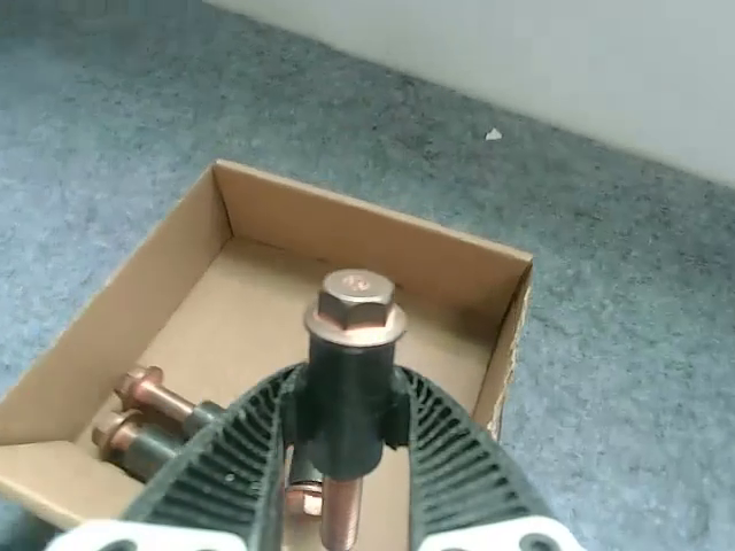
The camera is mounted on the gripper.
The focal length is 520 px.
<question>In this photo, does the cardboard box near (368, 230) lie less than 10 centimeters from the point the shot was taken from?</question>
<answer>No</answer>
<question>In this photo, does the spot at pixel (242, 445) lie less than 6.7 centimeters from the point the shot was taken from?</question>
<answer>No</answer>
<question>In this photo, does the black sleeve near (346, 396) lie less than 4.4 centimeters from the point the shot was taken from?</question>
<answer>No</answer>
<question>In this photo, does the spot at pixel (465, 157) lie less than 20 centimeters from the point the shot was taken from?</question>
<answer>No</answer>
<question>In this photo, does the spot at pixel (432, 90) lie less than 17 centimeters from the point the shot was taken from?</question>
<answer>No</answer>
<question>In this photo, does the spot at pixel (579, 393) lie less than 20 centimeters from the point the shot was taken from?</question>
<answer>No</answer>
